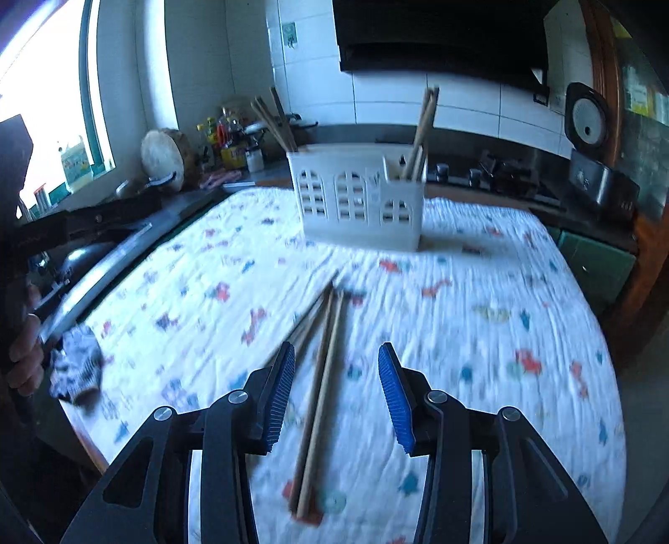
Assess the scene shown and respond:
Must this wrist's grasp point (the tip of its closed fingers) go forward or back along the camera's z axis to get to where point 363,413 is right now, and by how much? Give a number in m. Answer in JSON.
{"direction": "forward", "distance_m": 0.061}

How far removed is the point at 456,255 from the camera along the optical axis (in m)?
0.345

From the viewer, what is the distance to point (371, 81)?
0.854 m

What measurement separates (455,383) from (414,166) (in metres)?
0.243

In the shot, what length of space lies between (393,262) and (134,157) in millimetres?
1273

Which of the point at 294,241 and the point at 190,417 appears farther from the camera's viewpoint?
the point at 294,241

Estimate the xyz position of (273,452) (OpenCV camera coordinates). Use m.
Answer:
(-0.047, 0.130, 0.168)

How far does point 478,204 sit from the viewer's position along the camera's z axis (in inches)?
19.10

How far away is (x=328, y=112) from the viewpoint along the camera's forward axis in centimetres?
101.3

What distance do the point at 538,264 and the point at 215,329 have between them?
475 mm

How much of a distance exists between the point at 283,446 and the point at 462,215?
0.480 metres

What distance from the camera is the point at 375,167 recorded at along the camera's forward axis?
0.962 ft

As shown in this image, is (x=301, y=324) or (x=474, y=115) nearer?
(x=301, y=324)

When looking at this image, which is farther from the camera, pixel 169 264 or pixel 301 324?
pixel 169 264

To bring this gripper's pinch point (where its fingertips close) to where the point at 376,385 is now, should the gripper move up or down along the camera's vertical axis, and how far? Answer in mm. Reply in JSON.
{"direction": "down", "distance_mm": 50}

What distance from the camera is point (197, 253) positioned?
1.377ft

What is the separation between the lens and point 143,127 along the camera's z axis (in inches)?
32.10

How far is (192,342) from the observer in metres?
0.262

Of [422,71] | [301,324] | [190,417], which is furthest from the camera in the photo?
[422,71]

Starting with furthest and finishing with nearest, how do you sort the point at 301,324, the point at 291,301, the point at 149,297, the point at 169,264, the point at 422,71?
the point at 422,71
the point at 169,264
the point at 149,297
the point at 291,301
the point at 301,324

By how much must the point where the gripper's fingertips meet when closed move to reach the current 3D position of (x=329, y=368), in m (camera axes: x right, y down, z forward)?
(-0.005, 0.037, 0.093)

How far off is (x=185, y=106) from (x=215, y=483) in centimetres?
128.3

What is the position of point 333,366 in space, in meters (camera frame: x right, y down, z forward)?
(0.001, 0.074, 0.227)

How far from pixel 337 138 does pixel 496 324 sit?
1.108 metres

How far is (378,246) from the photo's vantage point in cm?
36.7

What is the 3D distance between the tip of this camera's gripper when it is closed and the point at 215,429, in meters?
0.078

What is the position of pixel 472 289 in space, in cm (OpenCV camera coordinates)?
(17.1, 0.5, 28.4)
